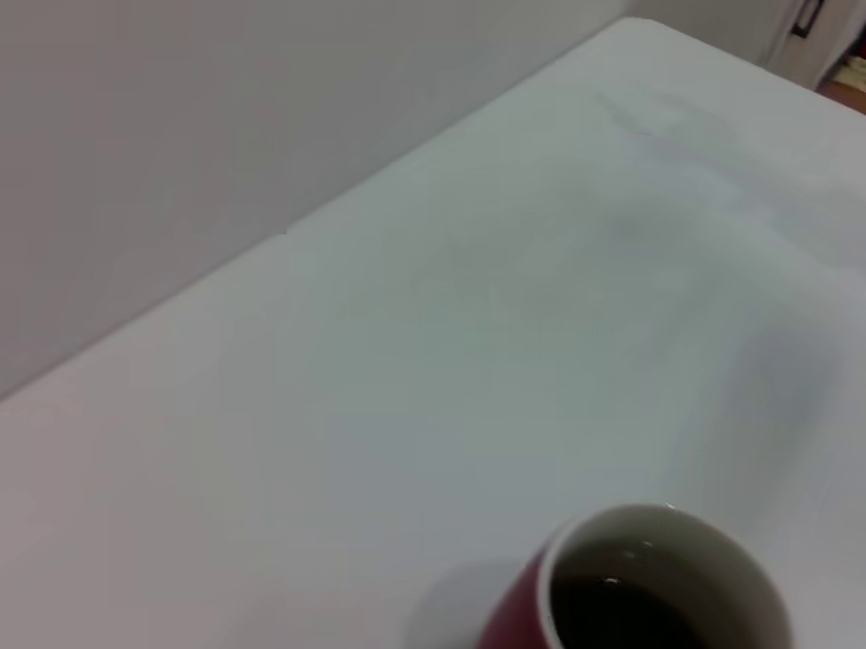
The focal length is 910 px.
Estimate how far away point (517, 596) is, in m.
0.294
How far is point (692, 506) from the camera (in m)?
0.406
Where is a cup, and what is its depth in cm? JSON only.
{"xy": [668, 570], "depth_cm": 31.5}
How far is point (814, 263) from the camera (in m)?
0.566
